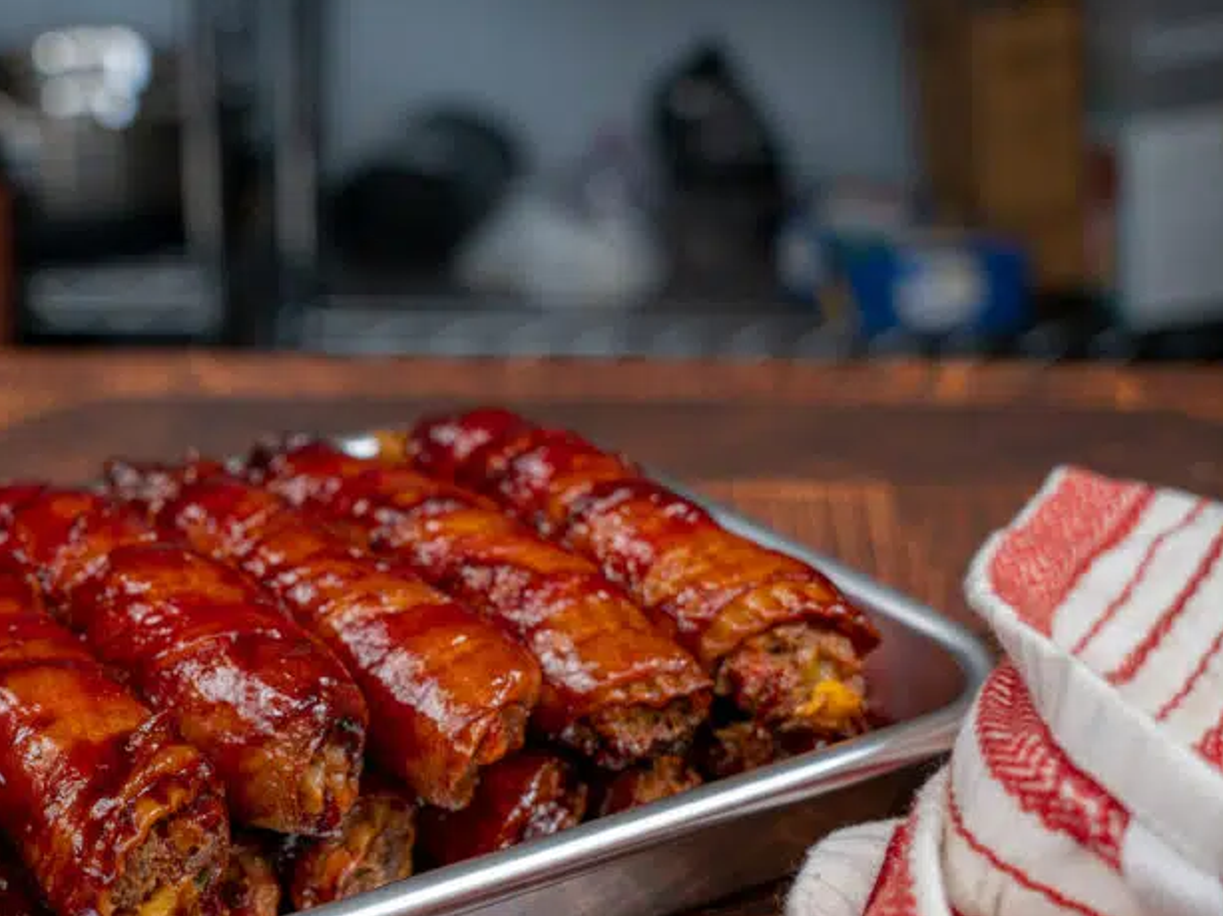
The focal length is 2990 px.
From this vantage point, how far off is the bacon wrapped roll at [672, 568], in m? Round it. Roughly 0.66 m from the viewpoint.
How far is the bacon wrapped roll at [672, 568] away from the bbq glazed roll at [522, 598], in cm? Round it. 4 cm
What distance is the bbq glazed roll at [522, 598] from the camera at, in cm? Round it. Depth: 65 cm.
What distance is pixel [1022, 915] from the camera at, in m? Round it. Roughly 0.56 m from the viewpoint.
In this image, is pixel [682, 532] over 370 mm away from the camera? Yep.
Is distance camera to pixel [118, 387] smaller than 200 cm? Yep.
